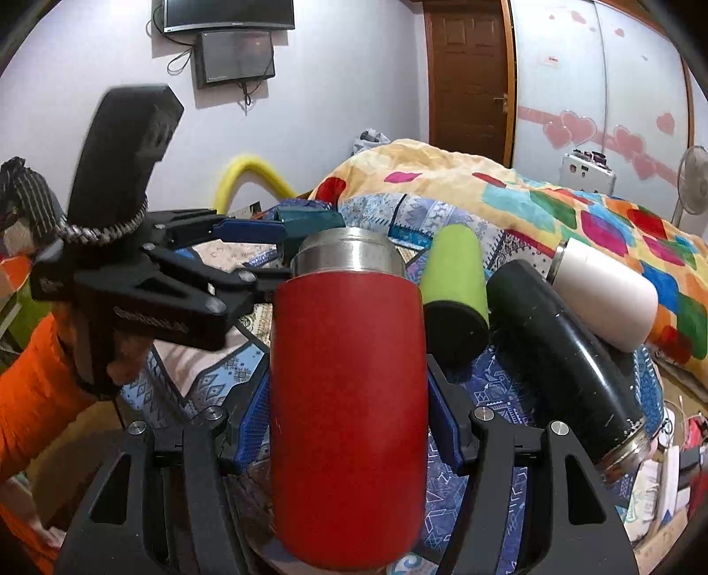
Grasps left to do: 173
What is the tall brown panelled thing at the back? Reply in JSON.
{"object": "door"}
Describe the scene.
A gripper holds a red cylindrical container with a metallic top in a bedroom, while another gripper is held by a person in orange sleeves on the left. Green, black and white cylindrical containers lie on patterned cloth, with a colourful bedspread behind them. At the back are a brown door and a white wardrobe decorated with pink hearts.
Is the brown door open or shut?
The brown door looks shut.
What is the depth value of the red cup at (350,398), in m?
0.072
quick q: the surface at (145,180) farther from cam than the surface at (524,442)?
yes
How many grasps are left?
173 grasps left.
